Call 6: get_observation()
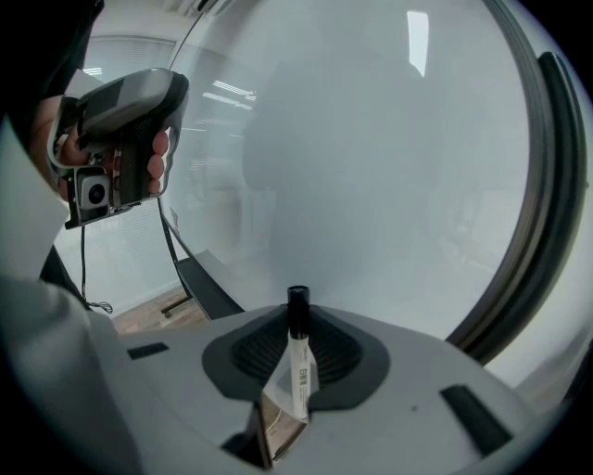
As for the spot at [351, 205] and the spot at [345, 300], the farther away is the spot at [345, 300].
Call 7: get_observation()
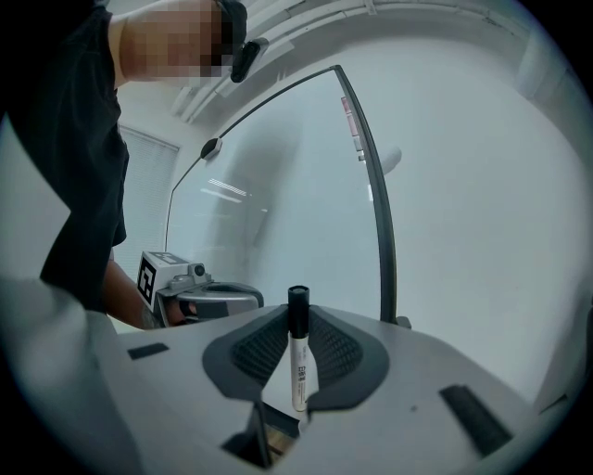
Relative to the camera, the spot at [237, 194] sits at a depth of 34.4 centimeters.
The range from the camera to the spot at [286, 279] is 24.9 centimeters.
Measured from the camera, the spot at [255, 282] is 28.9 centimeters away.
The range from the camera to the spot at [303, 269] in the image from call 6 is 13.3 centimeters.
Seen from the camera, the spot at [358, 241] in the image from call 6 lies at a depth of 9.7 centimeters.
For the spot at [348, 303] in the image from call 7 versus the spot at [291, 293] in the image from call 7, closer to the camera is the spot at [291, 293] in the image from call 7.
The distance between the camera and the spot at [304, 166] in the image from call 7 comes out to 24.7 centimeters.
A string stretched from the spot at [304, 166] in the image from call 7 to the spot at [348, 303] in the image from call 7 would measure 24.8 centimeters.
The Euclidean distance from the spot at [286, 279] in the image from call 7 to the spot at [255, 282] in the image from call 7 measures 8.5 centimeters.
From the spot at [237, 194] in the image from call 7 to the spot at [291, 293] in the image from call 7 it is 32.3 centimeters.
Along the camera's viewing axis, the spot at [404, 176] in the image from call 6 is 6.8 centimeters out.
